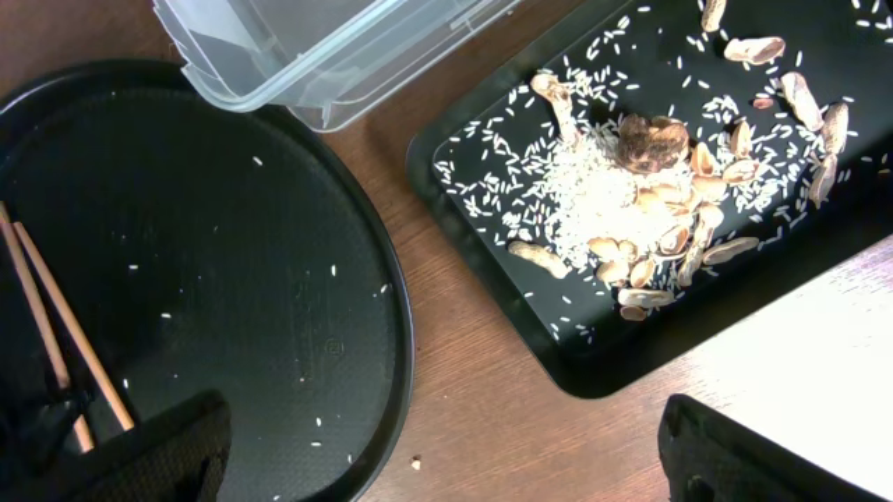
| gap fingertips the black tray at (x=137, y=187) | 31.3 centimetres. |
